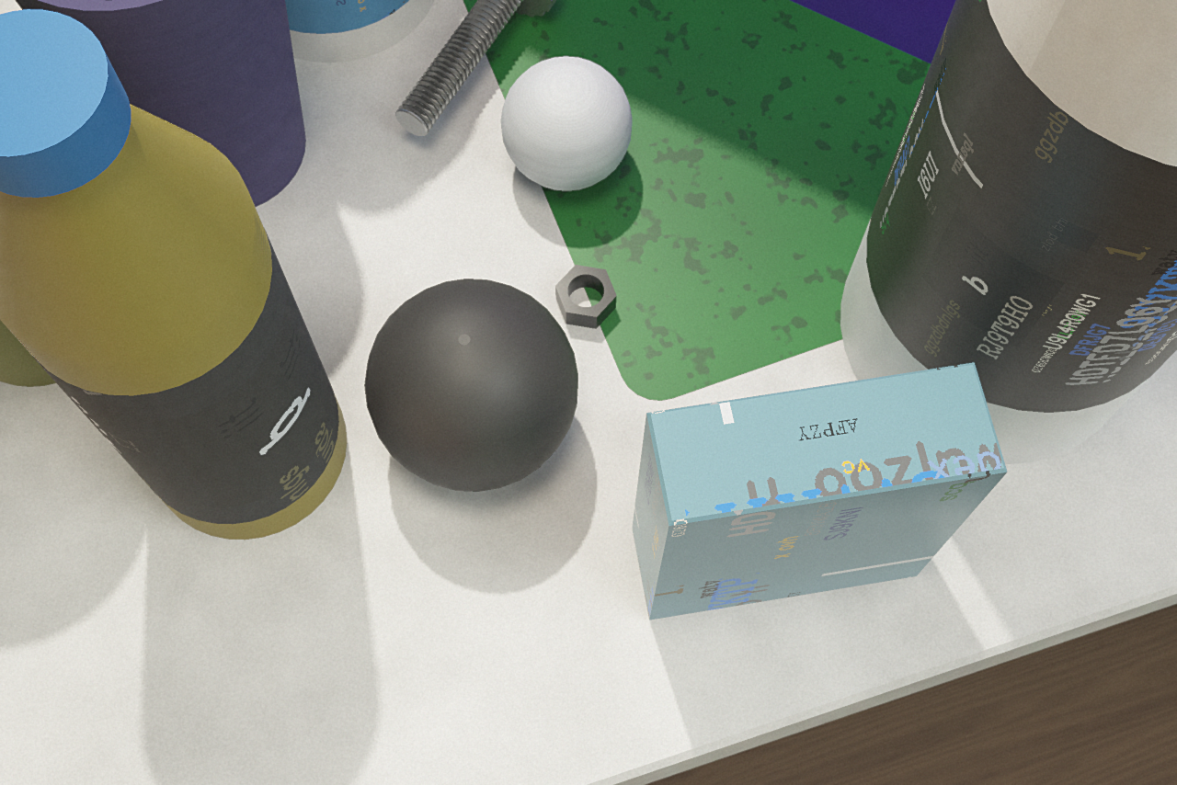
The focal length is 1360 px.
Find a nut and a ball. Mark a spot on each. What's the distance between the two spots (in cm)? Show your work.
Nut: pixel (586, 280), depth ≈ 40.8 cm
Ball: pixel (472, 384), depth ≈ 33.9 cm
Gap in the image plane ≈ 4.3 cm
Depth gap = 40.8 - 33.9 = 6.9 cm
Straight-line distance = √(gap in the image plane² + depth gap²) = √(4.3² + 6.9²) = 8.1 cm
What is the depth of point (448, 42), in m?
0.425
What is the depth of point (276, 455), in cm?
34.0
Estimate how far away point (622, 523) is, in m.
0.383
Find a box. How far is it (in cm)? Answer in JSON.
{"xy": [809, 488], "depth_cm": 29.5}
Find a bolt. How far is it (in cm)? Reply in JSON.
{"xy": [460, 60], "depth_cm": 42.2}
